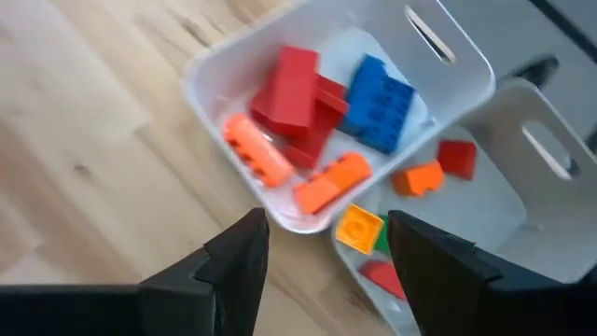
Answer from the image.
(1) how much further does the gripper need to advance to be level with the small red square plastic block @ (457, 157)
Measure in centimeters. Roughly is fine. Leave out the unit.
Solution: 17
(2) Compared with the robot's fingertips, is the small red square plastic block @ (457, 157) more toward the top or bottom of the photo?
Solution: top
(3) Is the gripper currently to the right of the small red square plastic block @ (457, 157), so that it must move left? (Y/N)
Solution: N
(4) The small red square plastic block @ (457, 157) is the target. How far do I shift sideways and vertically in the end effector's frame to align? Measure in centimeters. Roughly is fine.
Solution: right by 13; down by 3
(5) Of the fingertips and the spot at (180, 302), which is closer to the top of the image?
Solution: the fingertips
